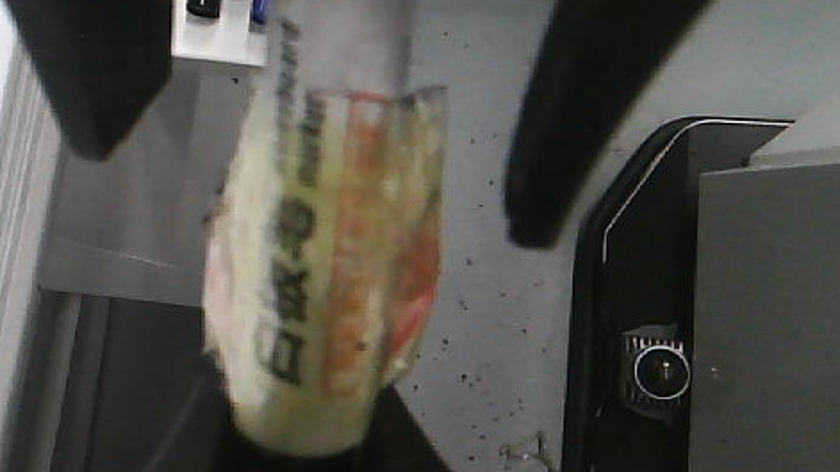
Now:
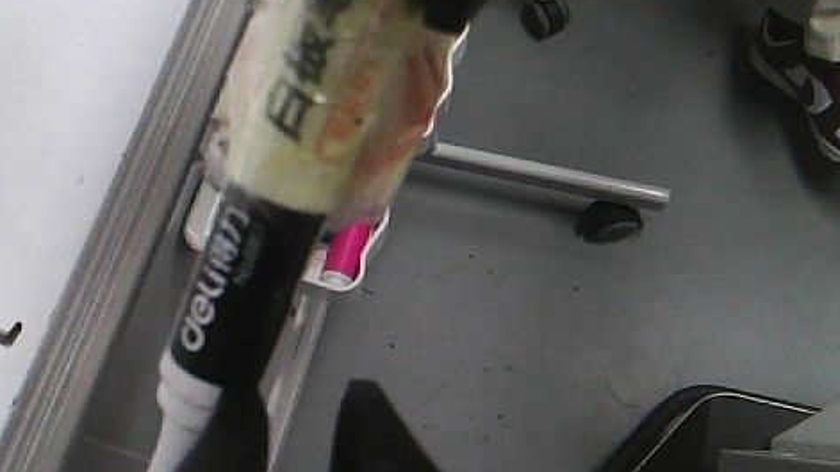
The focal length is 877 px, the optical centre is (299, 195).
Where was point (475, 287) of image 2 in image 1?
[452, 63]
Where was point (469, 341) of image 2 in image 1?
[453, 116]
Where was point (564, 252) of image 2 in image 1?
[537, 12]
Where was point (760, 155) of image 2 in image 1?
out of view
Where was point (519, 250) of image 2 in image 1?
[492, 18]
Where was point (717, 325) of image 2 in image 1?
[694, 58]
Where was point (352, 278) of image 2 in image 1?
hidden
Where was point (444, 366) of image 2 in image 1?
hidden
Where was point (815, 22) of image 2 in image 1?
out of view
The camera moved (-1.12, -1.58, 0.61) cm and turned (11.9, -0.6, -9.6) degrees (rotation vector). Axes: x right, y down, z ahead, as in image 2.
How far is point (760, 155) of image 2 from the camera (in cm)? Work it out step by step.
In image 1: out of view, so can't triangulate
Estimated depth: about 108.7 cm
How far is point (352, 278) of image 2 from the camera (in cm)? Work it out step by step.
In image 1: hidden, so can't triangulate
Estimated depth: about 38.8 cm
